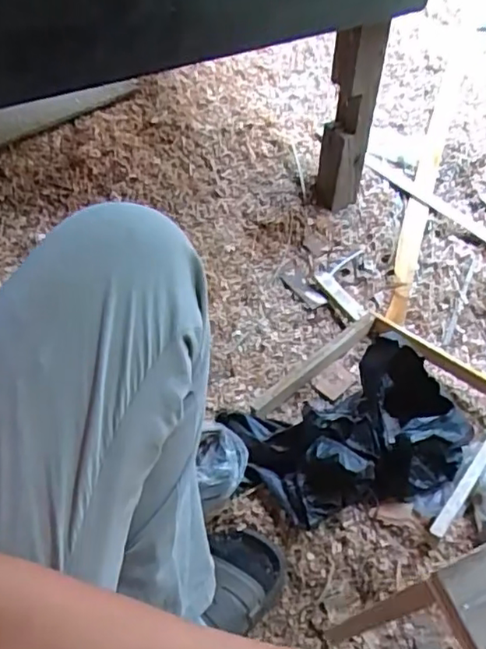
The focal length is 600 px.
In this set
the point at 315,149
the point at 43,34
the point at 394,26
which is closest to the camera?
the point at 43,34

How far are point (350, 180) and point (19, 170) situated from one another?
23.37 inches

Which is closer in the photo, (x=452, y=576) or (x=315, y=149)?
(x=452, y=576)

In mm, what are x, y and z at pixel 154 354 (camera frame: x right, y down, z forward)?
(-63, 21, 423)

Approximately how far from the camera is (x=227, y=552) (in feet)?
2.317

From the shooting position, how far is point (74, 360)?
39.2cm

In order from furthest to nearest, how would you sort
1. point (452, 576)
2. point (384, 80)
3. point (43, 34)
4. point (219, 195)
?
point (384, 80) > point (219, 195) > point (43, 34) > point (452, 576)

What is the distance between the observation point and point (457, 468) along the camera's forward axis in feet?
2.501

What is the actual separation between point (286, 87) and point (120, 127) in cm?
51.9

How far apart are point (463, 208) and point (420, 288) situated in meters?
0.264

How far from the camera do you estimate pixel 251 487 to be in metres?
0.758

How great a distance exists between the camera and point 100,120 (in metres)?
1.082

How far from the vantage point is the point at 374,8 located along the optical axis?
0.825 metres

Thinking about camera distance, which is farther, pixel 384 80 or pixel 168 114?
pixel 384 80

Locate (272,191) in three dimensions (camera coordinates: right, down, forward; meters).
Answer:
(0.057, -0.254, 1.134)

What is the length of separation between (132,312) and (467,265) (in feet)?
2.593

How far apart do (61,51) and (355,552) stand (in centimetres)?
68.8

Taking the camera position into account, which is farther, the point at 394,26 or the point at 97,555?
the point at 394,26

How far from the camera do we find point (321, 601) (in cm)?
70.7

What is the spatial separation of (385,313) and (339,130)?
328 millimetres

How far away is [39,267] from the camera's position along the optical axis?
1.437 ft

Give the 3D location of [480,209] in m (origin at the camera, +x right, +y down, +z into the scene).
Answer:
(0.462, -0.223, 1.157)

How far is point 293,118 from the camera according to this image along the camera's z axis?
4.248 ft
